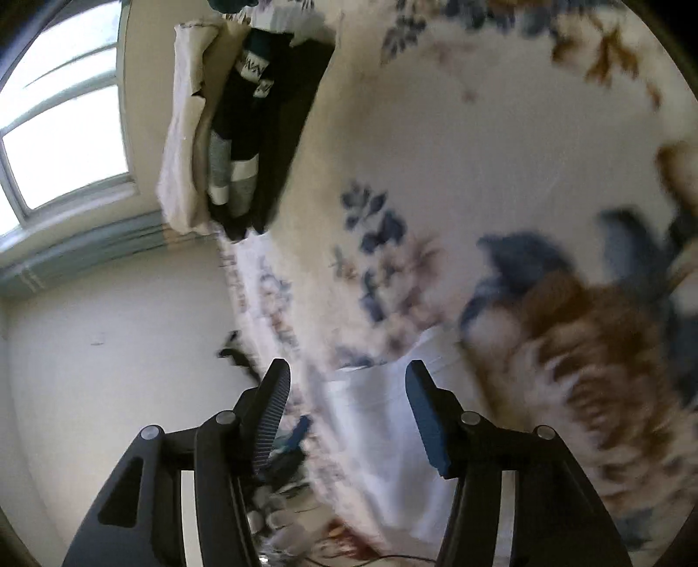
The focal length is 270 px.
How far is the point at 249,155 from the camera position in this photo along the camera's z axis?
22.4cm

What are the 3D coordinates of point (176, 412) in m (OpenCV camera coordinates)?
(-1.108, 0.769, 1.344)

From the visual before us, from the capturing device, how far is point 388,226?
160 mm

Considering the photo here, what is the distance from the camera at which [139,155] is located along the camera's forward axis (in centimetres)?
103.3

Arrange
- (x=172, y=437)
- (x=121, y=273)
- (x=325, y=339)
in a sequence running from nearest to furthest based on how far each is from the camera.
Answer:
(x=172, y=437) < (x=325, y=339) < (x=121, y=273)

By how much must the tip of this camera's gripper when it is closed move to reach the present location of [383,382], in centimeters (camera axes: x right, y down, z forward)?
(2.7, 3.2, 6.7)

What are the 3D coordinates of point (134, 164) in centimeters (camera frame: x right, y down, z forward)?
(-125.8, -76.6, 105.6)

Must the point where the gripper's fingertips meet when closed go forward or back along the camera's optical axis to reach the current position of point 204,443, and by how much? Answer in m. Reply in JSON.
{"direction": "back", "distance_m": 0.069}

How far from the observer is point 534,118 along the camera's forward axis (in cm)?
6.9

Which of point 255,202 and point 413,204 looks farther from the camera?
point 255,202

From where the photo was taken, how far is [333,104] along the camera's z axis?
0.170 m

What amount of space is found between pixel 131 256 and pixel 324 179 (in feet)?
6.700

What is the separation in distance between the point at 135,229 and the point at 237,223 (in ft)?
5.593

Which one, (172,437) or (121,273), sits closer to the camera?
(172,437)

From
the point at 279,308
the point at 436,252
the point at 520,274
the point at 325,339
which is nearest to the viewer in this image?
the point at 520,274

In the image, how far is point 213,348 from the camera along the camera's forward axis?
165.2cm

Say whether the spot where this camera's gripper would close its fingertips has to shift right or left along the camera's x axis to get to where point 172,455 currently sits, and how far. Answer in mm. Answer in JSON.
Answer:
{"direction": "left", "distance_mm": 55}

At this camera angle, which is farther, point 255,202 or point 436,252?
point 255,202

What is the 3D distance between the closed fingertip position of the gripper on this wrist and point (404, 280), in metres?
0.063

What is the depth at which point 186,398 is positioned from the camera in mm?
1421

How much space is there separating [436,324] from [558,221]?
3.43 inches

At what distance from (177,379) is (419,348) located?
5.953 feet

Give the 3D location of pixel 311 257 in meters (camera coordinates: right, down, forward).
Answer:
(-0.035, -0.036, 0.259)

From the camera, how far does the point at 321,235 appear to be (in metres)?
0.232

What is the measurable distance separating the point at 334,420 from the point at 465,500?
0.964 feet

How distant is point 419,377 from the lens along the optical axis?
0.104 metres

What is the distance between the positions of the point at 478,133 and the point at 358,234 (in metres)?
0.111
